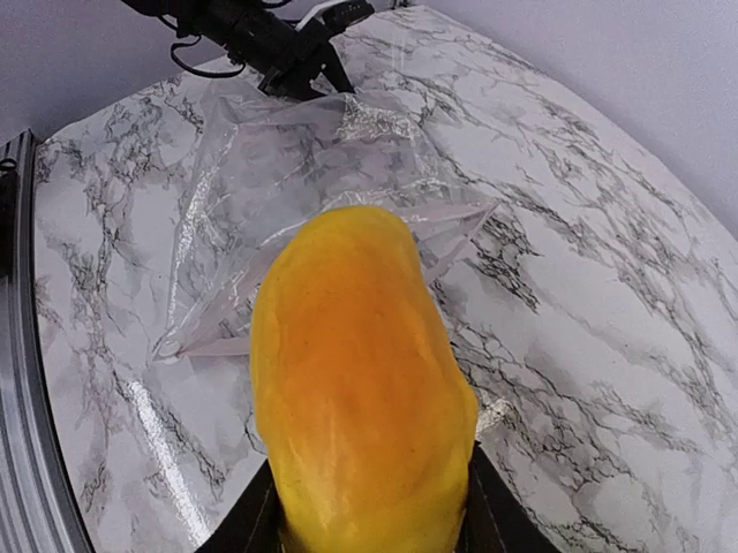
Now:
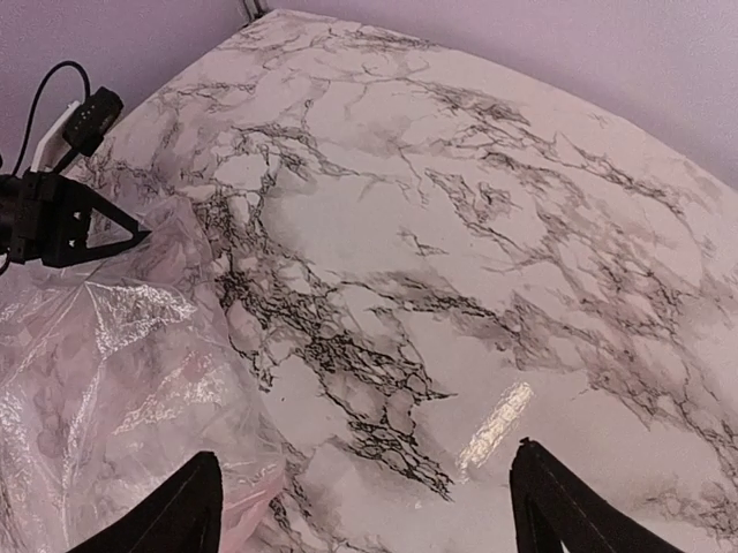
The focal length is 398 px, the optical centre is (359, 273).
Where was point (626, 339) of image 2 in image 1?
[640, 264]
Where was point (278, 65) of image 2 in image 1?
[429, 45]
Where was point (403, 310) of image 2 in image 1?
[515, 204]
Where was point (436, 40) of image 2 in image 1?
[544, 71]
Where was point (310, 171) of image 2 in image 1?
[458, 115]
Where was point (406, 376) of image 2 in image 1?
[515, 237]
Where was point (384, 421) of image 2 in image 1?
[500, 257]
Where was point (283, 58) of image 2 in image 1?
[433, 41]
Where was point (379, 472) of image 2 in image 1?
[494, 286]
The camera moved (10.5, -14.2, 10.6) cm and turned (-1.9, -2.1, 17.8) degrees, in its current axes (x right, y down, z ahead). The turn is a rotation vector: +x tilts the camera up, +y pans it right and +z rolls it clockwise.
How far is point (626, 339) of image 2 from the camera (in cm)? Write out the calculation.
Match in image 1: (640, 264)
Lens distortion: too large to triangulate
Depth ≈ 19.8 cm
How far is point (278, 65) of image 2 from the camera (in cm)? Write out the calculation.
Match in image 1: (429, 45)
Lens distortion: too large to triangulate
Depth ≈ 40.6 cm
